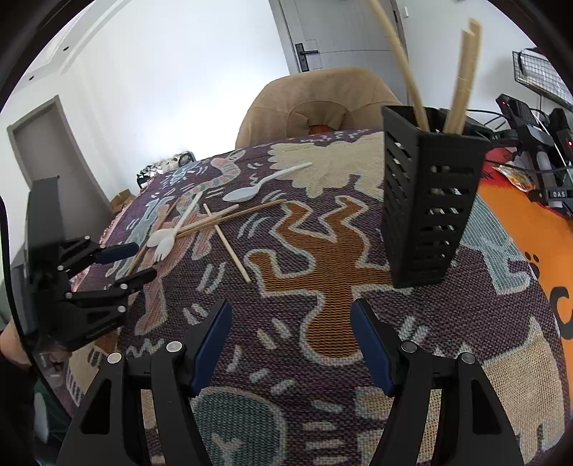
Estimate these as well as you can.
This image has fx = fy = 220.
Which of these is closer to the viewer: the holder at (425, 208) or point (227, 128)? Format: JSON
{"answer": "holder at (425, 208)"}
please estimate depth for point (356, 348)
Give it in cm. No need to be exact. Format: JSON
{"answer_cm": 14}
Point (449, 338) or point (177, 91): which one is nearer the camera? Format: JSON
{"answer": "point (449, 338)"}
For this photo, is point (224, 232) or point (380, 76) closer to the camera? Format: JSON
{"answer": "point (224, 232)"}
